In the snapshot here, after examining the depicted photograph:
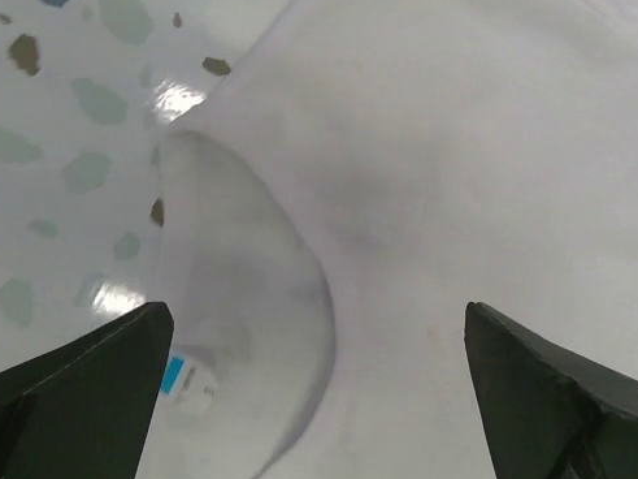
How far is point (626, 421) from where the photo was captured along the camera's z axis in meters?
0.065

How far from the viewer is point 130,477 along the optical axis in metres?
0.123

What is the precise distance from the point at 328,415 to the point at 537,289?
10.0 centimetres

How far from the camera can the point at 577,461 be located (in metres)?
0.078

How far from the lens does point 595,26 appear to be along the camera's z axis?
0.608ft

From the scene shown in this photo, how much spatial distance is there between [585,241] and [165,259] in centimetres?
16.6

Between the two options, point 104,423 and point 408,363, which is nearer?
point 104,423

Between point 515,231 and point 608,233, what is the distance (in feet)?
0.133

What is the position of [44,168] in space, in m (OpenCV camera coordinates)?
(-0.097, -0.025, 0.183)

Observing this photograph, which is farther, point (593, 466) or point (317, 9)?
point (317, 9)

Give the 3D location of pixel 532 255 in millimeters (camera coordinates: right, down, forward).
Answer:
(86, 7, 200)

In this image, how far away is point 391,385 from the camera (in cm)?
20.6

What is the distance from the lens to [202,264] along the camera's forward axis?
0.632 ft

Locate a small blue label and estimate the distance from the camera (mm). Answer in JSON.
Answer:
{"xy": [183, 375], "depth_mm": 200}

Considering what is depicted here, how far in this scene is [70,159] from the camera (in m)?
0.183

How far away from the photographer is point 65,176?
18.4cm

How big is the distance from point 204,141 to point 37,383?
113 millimetres

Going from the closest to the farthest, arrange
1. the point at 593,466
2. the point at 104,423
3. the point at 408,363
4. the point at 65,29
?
the point at 593,466
the point at 104,423
the point at 65,29
the point at 408,363
